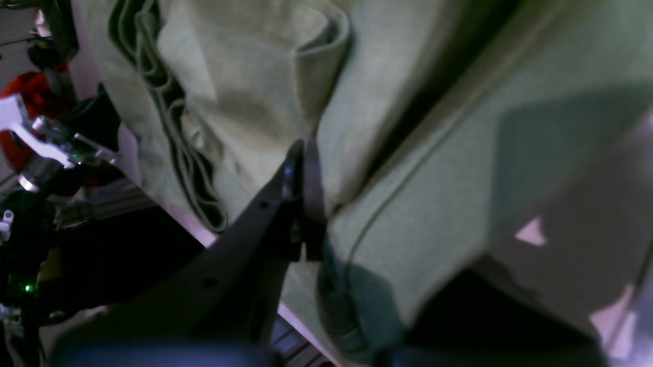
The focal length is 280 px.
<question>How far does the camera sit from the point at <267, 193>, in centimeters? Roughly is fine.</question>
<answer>Approximately 9 centimeters.</answer>
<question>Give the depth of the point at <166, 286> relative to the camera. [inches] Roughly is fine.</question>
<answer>Approximately 2 inches.</answer>
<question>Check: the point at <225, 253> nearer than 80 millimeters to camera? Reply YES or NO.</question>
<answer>YES.</answer>
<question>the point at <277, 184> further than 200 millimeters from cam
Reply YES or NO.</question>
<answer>NO.</answer>
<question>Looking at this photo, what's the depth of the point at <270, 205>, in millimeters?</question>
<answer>Approximately 81 millimeters.</answer>
